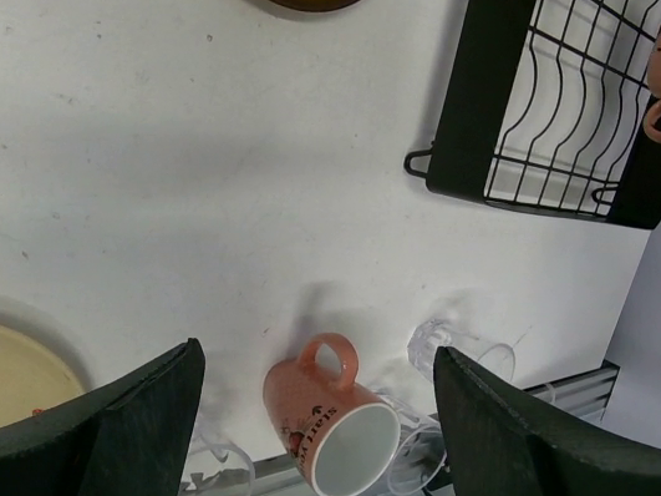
1. If the robot picked up the mug at pixel (345,454), which horizontal direction would it need to carry it to reach the dish rack at pixel (539,136)?
Right.
2. Which way in the image, up or down, should the robot move the mug at pixel (345,454) to put it at the dish rack at pixel (539,136)?
Up.
3. Does the width of the mug at pixel (345,454) fall short of 1.1 inches?
No.
